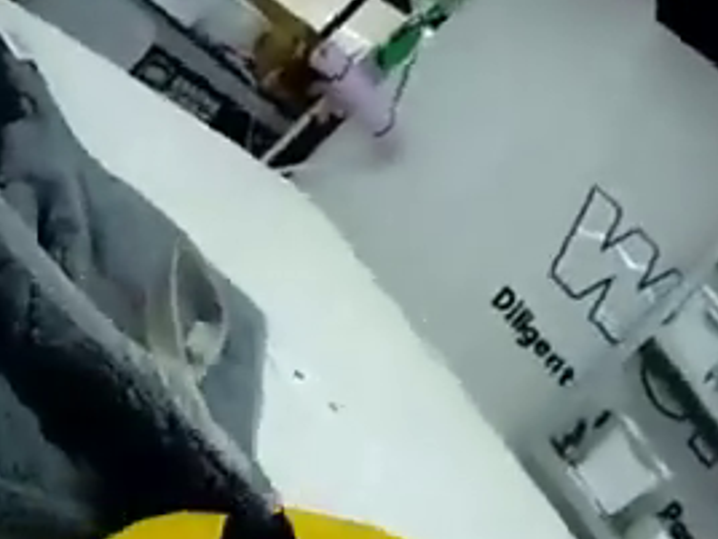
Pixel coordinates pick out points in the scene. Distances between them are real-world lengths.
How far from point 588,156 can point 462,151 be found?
0.623 meters

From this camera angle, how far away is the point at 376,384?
519 millimetres

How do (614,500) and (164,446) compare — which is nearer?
(164,446)

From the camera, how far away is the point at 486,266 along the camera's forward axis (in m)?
2.616

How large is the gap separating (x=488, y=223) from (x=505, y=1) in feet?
3.867

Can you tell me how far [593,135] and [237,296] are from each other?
2.549 metres

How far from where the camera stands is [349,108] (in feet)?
7.585

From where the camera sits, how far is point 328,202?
9.317ft

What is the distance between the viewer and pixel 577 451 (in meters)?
1.990

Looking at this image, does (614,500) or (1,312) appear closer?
(1,312)

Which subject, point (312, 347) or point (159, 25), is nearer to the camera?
point (312, 347)

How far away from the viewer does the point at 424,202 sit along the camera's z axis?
271.9 centimetres

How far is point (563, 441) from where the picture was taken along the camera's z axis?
2048 millimetres

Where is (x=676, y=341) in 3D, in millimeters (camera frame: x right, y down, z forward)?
(1155, 266, 1805)

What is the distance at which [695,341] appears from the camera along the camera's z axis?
1.773 metres

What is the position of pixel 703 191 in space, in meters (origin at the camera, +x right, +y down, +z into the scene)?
(1.656, -0.335, 2.319)

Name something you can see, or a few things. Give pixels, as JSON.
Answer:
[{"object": "towel", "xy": [25, 328]}]

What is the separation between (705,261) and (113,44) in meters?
2.335
